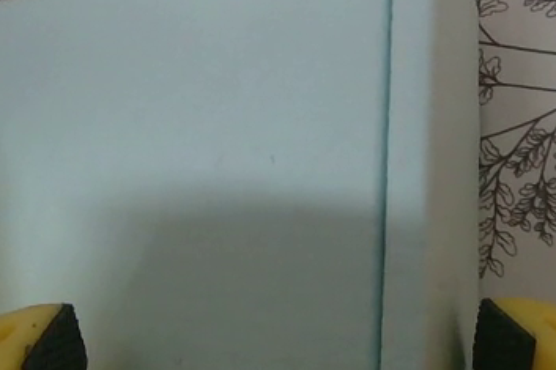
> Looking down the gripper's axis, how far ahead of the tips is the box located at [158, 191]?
0.9 in.
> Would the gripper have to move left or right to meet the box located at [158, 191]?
Left, that's it.
